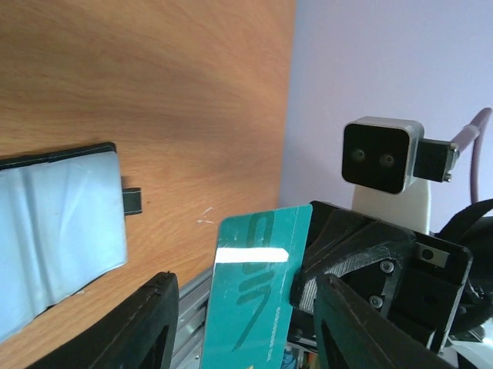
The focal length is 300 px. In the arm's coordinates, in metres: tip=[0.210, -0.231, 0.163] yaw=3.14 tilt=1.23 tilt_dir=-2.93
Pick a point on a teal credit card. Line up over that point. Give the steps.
Teal credit card: at (260, 245)
Going straight down, the gripper lands at: (213, 281)
Offset right in the image ~ 0.021 m
Offset up in the image ~ 0.005 m
Image right, in the arm's axes = (cos(yaw), sin(yaw)) = (cos(3.14), sin(3.14)) = (-1.000, 0.002)
Image up, in the arm's axes = (-sin(yaw), cos(yaw)) = (-0.002, -1.000)
Move = offset right * image right + offset up * image up = 0.021 * (-1.000, 0.002) + 0.005 * (-0.002, -1.000) = (-0.021, -0.005) m
New position = tip + move = (0.210, -0.231) + (-0.021, -0.005) = (0.189, -0.236) m
Distance to move = sqrt((-0.021)**2 + (-0.005)**2) = 0.022 m
Already lined up (within 0.02 m)? 0.022 >= 0.02, so no
